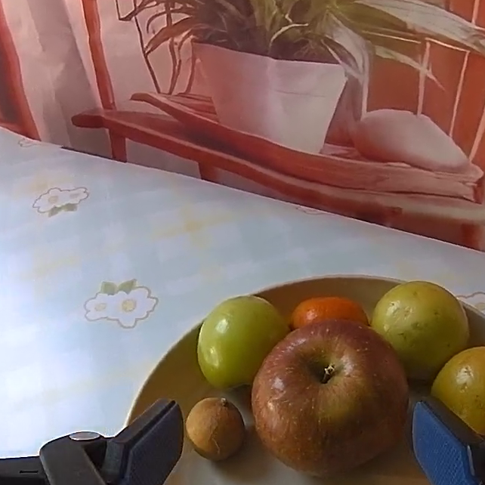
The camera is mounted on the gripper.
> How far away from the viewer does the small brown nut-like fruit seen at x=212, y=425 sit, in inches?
around 9.3 inches
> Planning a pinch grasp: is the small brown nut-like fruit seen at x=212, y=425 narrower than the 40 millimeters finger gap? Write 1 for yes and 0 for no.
1
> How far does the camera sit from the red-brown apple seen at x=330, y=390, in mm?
around 209 millimeters
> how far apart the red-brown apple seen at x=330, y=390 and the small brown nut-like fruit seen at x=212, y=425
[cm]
around 6.0 centimeters
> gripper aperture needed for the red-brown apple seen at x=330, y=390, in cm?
around 6.3 centimeters
